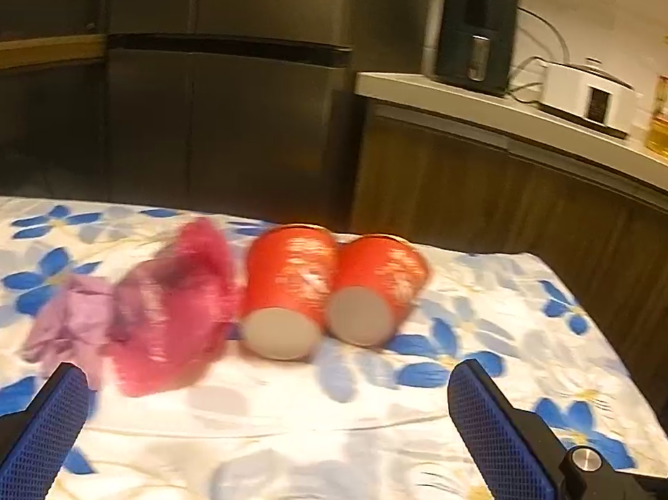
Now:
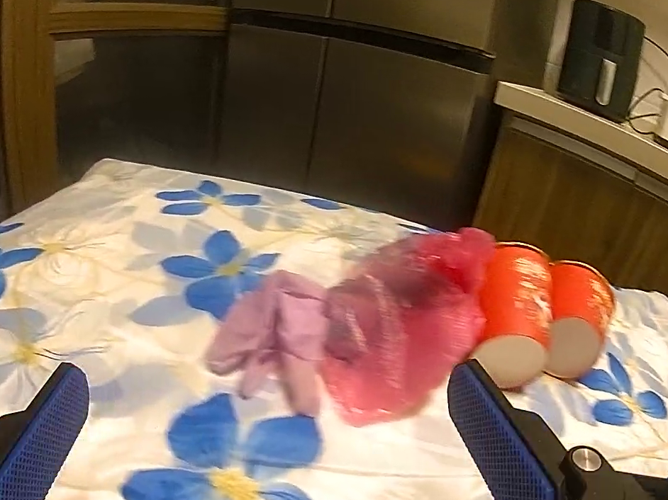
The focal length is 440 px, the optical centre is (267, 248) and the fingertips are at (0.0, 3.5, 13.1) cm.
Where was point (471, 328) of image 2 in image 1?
[219, 304]
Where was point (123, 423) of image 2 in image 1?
out of view
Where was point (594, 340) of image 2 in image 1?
[382, 305]
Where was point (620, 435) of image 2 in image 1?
[429, 397]
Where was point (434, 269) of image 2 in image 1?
[186, 256]
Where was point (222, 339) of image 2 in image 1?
[32, 334]
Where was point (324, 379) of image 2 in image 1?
[109, 359]
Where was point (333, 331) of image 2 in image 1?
[114, 318]
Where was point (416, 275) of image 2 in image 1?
[172, 263]
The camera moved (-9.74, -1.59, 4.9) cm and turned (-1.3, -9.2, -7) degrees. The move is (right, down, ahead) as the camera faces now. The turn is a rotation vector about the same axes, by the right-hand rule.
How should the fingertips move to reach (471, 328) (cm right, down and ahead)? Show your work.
Match in image 1: (219, 304)
Lens distortion: too large to triangulate
Depth by eye ≈ 21.2 cm
Right of the camera ≈ 10.8 cm
Down from the camera ≈ 4.2 cm
Offset = (right, down, depth) - fingertips = (10.8, 4.2, 21.2) - (0.0, 3.5, 13.1) = (10.8, 0.7, 8.1) cm
Between the fingers? no
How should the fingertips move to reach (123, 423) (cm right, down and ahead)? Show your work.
Match in image 1: out of view, so can't triangulate
Depth by eye ≈ 19.0 cm
Right of the camera ≈ -6.9 cm
Down from the camera ≈ 8.3 cm
Offset = (right, down, depth) - fingertips = (-6.9, 8.3, 19.0) - (0.0, 3.5, 13.1) = (-6.9, 4.8, 5.9) cm
Between the fingers? no
